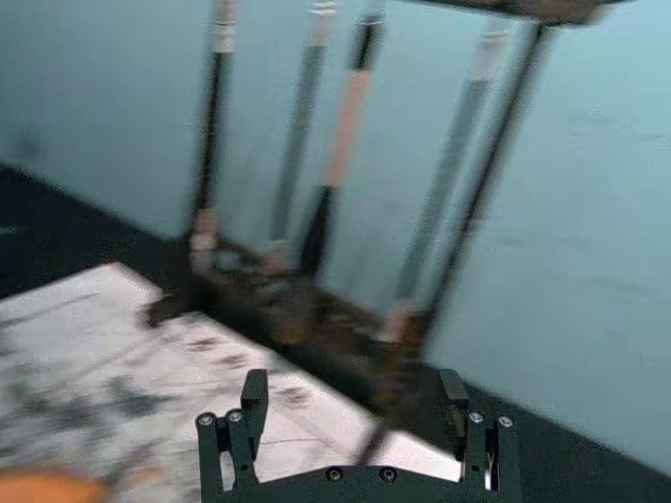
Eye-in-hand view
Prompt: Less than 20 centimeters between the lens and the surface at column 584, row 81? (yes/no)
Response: no

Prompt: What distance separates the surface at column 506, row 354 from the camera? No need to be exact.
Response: 43 centimeters

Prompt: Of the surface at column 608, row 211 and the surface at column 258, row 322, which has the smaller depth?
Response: the surface at column 608, row 211

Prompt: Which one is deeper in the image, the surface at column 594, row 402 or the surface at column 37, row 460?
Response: the surface at column 594, row 402

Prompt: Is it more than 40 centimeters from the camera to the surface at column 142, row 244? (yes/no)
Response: yes

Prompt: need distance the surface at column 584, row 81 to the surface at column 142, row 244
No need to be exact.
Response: 54 centimeters

